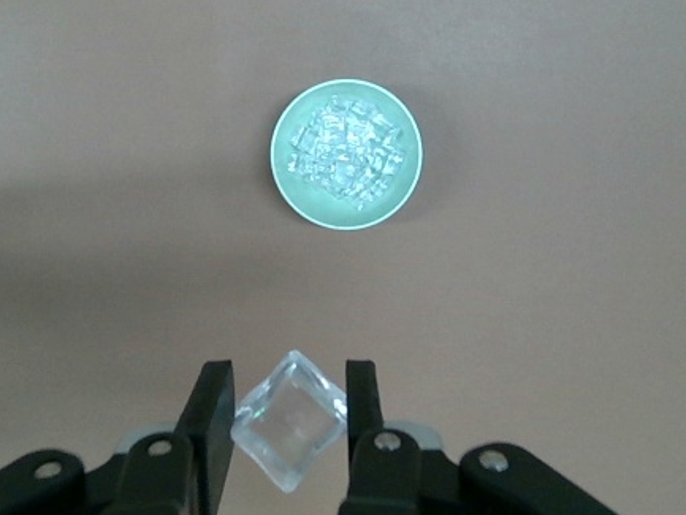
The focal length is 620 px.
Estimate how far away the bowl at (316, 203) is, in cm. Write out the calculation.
True size ~ 13.6 cm
Edge pixels: (270, 154), (422, 154)
Size in the image = 422 - 270 = 152 px
Distance = focal length * true size / size in the image = 620 * 13.6 / 152 = 55.5 cm
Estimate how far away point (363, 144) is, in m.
0.571
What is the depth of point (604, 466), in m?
0.637
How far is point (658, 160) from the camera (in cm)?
59.0
